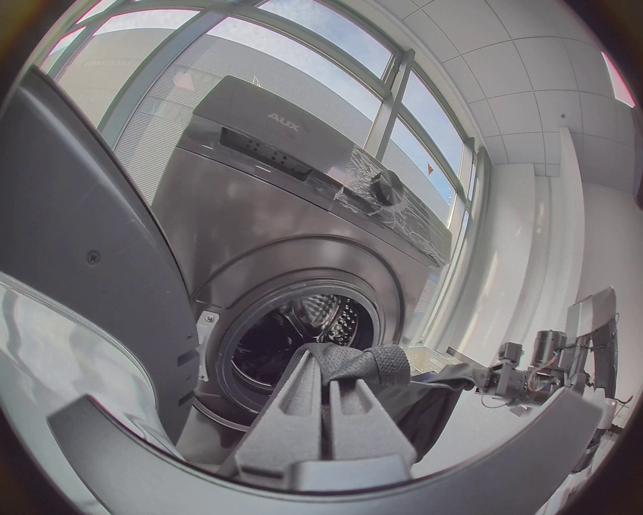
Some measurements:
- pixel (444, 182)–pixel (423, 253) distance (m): 1.89
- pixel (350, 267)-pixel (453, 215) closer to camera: pixel (350, 267)
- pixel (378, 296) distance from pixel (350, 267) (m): 0.10
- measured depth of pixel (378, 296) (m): 0.32
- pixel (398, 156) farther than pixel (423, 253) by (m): 0.86
